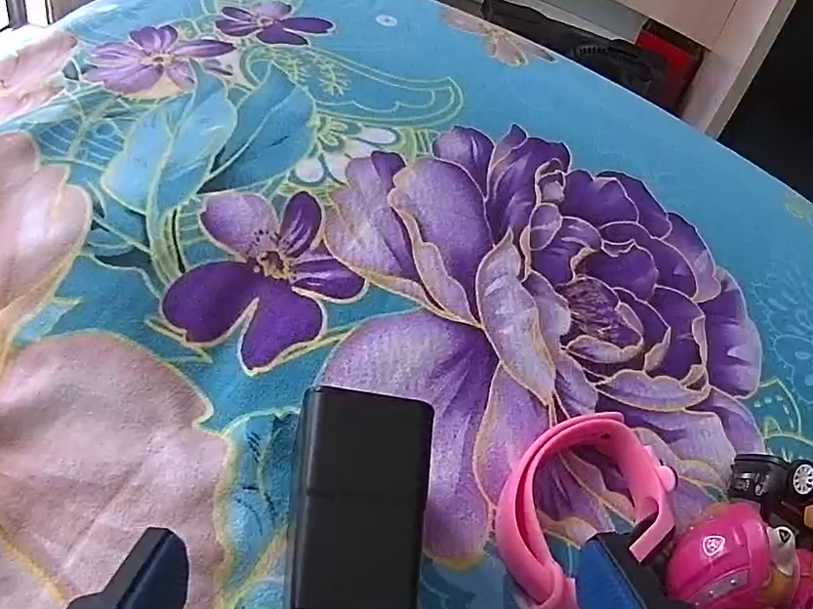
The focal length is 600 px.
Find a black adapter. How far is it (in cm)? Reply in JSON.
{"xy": [363, 449], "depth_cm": 12.9}
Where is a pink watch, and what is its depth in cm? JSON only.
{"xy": [537, 572], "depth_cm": 14.3}
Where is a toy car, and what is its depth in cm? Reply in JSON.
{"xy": [781, 488], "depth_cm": 15.8}
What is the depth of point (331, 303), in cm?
19.6
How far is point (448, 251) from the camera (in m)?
0.22
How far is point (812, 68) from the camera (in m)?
0.81
